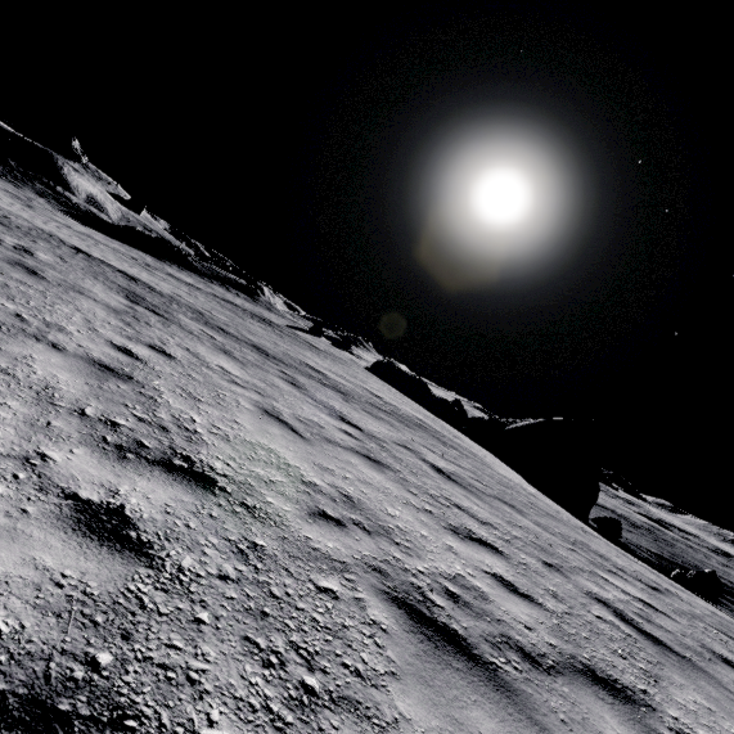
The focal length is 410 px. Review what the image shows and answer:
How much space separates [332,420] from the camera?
8.48 m

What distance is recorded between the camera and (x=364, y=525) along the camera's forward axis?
4253 mm

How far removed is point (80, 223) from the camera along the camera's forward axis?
34.5 metres

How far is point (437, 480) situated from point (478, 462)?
716cm

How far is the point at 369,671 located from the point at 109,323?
6.80 m

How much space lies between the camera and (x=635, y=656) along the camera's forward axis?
14.7ft

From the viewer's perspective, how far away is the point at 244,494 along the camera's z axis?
3.57 metres

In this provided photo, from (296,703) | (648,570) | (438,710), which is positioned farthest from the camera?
(648,570)

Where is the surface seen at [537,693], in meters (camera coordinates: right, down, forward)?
(1.21, 2.31, 2.96)

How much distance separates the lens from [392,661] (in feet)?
8.23

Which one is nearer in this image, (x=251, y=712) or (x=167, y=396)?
(x=251, y=712)

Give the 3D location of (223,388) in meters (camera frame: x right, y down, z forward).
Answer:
(-2.31, 0.36, 6.58)

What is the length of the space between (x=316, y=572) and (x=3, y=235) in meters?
11.8

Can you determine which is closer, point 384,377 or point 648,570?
point 648,570

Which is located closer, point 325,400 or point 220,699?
point 220,699

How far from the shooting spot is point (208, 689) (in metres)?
1.75

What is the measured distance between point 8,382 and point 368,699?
3540mm

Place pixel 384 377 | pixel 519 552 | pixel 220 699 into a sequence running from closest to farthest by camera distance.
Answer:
pixel 220 699
pixel 519 552
pixel 384 377

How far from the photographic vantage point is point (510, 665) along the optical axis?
10.3 ft

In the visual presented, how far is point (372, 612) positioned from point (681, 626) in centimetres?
661

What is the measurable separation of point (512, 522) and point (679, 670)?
3122mm

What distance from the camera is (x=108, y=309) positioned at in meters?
7.94

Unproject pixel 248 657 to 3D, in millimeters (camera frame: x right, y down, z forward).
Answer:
(-572, 1408, 2007)
